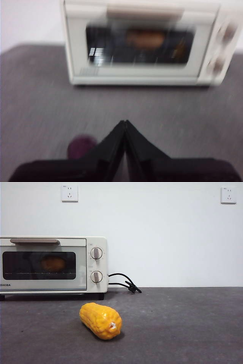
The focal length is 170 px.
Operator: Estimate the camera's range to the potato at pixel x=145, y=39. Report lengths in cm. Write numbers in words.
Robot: Thirty-six centimetres.
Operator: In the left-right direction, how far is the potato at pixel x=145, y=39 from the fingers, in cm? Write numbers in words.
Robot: Right four centimetres.
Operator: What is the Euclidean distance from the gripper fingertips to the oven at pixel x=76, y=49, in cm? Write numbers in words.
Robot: Twenty-nine centimetres.
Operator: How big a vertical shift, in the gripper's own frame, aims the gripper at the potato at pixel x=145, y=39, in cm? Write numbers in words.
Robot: Up five centimetres.
